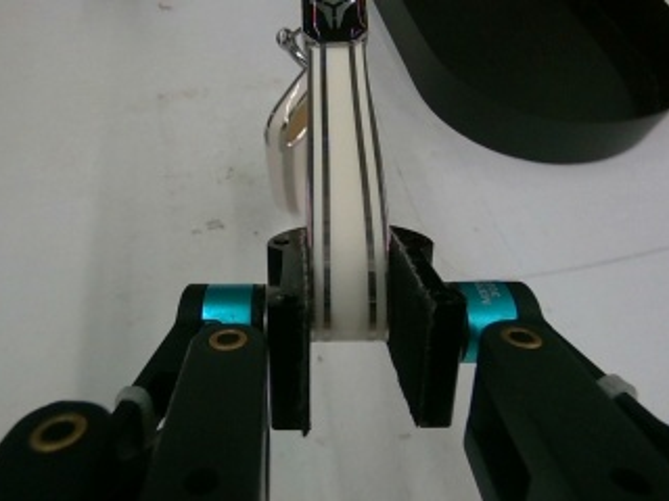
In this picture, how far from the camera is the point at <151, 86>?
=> 26.7 cm
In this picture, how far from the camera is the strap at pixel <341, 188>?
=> 8.4 cm
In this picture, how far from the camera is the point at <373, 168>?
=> 8.7 cm
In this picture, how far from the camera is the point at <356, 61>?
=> 9.9 cm
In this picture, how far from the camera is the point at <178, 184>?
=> 23.1 cm
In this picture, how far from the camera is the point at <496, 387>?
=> 6.6 cm
